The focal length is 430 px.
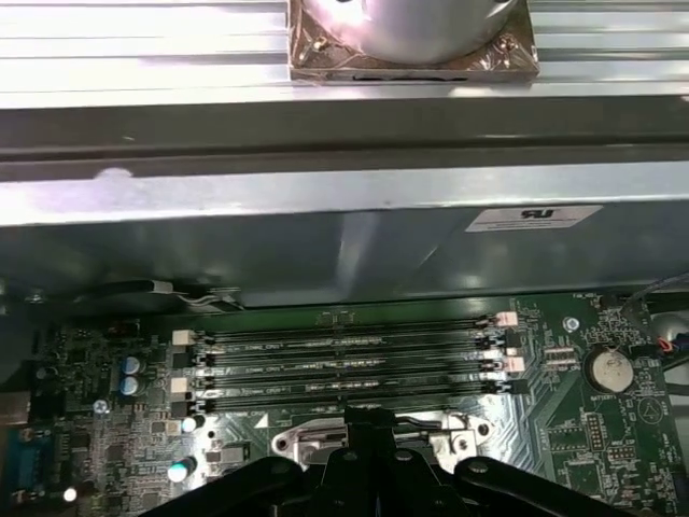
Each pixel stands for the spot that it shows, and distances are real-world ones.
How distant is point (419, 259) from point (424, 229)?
0.03 metres

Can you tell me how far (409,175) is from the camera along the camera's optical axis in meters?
0.07

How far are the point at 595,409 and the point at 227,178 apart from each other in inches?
8.61

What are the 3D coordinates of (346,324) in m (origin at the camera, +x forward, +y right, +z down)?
(0.212, 0.002, 0.030)

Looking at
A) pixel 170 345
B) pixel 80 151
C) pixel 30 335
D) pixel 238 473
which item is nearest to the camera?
pixel 80 151

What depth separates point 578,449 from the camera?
203 millimetres

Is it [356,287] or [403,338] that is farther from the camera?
[403,338]

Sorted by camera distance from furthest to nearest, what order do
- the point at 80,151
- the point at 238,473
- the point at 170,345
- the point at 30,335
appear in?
the point at 170,345, the point at 30,335, the point at 238,473, the point at 80,151

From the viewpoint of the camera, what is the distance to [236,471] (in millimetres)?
103

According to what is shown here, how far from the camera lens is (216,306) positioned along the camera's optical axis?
205 mm

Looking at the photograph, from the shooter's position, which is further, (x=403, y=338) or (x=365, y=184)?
(x=403, y=338)

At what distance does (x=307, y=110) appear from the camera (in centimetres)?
6.8

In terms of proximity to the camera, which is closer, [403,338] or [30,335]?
[30,335]

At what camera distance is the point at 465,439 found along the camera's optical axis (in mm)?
197

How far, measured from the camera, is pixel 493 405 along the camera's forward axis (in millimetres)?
206

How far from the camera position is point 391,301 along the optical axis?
21.0 centimetres

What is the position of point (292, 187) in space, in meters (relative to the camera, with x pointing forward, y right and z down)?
(0.066, -0.008, -0.012)

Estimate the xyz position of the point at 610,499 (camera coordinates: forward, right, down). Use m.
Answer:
(0.199, 0.126, 0.111)

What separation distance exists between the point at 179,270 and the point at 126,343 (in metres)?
0.08

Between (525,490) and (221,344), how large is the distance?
148mm

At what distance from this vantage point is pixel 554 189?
0.07 m

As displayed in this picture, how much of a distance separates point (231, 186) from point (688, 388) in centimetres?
27.2

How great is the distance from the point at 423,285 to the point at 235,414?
10.6cm
